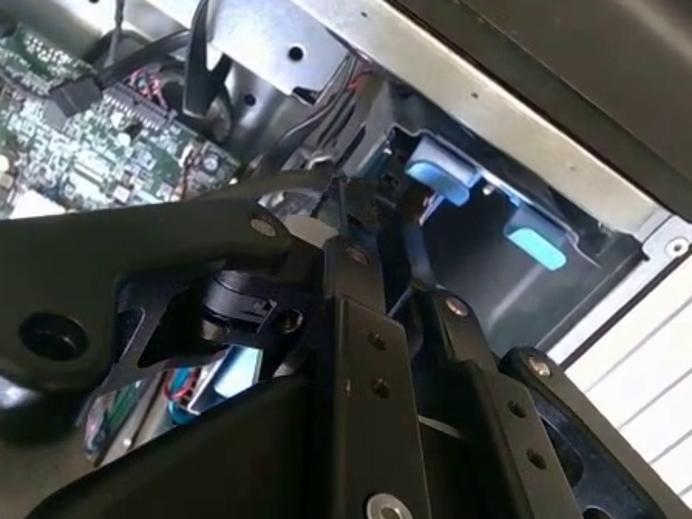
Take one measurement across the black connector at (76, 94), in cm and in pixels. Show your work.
True span ≈ 1.9 cm
Edges: (58, 104), (98, 84)
Span in pixels = √((98 - 58)² + (104 - 84)²) = 45 px
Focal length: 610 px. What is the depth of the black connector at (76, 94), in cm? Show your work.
Distance from the camera = focal length · true span / span in pixels = 610 · 1.9 / 45 = 25.8 cm
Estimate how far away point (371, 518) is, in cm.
6.3
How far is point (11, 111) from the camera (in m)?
0.285
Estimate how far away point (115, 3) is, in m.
0.274
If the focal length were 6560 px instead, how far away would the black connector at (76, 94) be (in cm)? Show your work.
Distance from the camera = focal length · true span / span in pixels = 6560 · 1.9 / 45 = 277.0 cm
